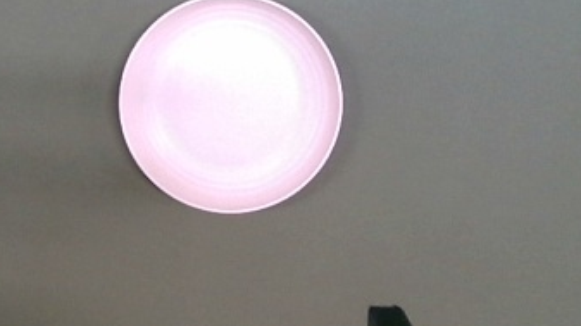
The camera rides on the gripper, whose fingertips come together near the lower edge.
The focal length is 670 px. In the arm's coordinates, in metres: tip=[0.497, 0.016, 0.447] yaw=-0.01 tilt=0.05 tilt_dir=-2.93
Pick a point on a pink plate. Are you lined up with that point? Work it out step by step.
Pink plate: pixel (230, 102)
Spot straight below the gripper: (224, 82)
Gap right in the picture ≈ 0.004 m
Gap up in the picture ≈ -0.018 m
Picture right, in the arm's axes = (cos(yaw), sin(yaw)) = (cos(-0.01), sin(-0.01)) = (1.000, -0.010)
Picture up, in the arm's axes = (-sin(yaw), cos(yaw)) = (0.010, 1.000)
Move = gap right · picture right + gap up · picture up = 0.004 · (1.000, -0.010) + (-0.018) · (0.010, 1.000) = (0.004, -0.018) m
New position = tip + move = (0.497, 0.016) + (0.004, -0.018) = (0.501, -0.002) m
Length of the move = √(0.004² + (-0.018)²) = 0.018 m
Lined up (within 0.02 m)? 0.018 < 0.02, so yes
